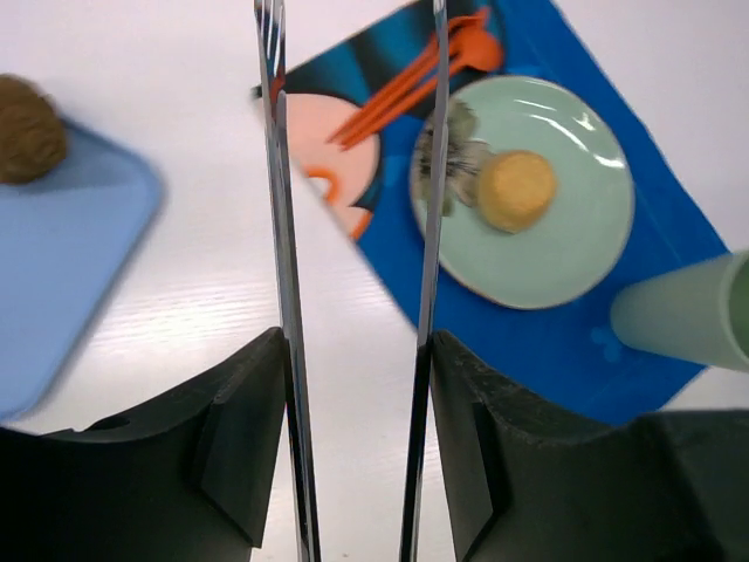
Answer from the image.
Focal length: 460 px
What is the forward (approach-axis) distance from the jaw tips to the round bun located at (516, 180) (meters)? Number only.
0.207
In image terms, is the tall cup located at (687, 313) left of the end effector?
no
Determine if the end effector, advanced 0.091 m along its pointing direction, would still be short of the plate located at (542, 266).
yes
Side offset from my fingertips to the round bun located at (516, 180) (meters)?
0.115 to the right
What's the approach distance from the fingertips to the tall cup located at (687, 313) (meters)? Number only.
0.099
